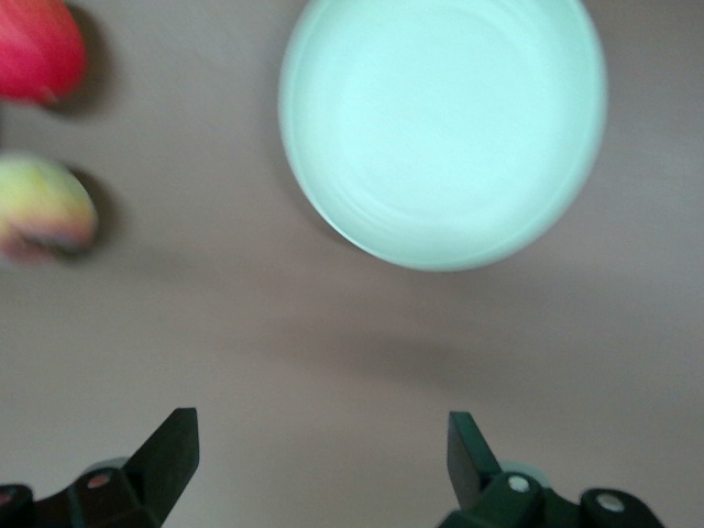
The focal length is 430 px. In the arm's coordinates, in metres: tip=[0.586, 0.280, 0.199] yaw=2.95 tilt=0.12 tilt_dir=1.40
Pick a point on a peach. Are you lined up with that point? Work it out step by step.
Peach: pixel (43, 210)
Where the gripper would land: (338, 281)
Offset right in the picture ≈ -0.189 m
Offset up in the picture ≈ 0.070 m
Picture right, in the arm's axes = (cos(yaw), sin(yaw)) = (cos(2.95), sin(2.95)) = (-0.982, 0.190)
Picture up, in the arm's axes = (-sin(yaw), cos(yaw)) = (-0.190, -0.982)
Move = offset right × picture right + offset up × picture up = -0.189 × (-0.982, 0.190) + 0.070 × (-0.190, -0.982) = (0.172, -0.105) m
Goal = tip + move = (0.586, 0.280) + (0.172, -0.105) = (0.758, 0.175) m
Distance to move = √(0.172² + (-0.105)²) = 0.202 m
Lined up (within 0.02 m)? 0.202 ≥ 0.02, so no
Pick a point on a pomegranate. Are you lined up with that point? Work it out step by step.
Pomegranate: pixel (37, 50)
Where the gripper would land: (338, 281)
Offset right in the picture ≈ -0.179 m
Offset up in the picture ≈ 0.167 m
Picture right, in the arm's axes = (cos(yaw), sin(yaw)) = (cos(2.95), sin(2.95)) = (-0.982, 0.190)
Picture up, in the arm's axes = (-sin(yaw), cos(yaw)) = (-0.190, -0.982)
Move = offset right × picture right + offset up × picture up = -0.179 × (-0.982, 0.190) + 0.167 × (-0.190, -0.982) = (0.144, -0.198) m
Goal = tip + move = (0.586, 0.280) + (0.144, -0.198) = (0.730, 0.082) m
Distance to move = √(0.144² + (-0.198)²) = 0.245 m
Lined up (within 0.02 m)? 0.245 ≥ 0.02, so no
